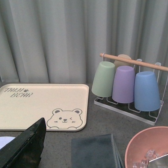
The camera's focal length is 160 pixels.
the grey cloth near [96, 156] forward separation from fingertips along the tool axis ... 187 mm
